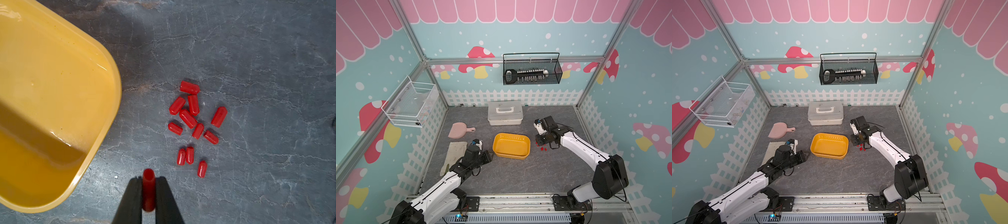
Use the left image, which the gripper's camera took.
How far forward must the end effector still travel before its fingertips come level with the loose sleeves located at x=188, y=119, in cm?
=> roughly 10.8cm
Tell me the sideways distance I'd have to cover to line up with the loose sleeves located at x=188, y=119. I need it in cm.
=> 4.7cm to the right
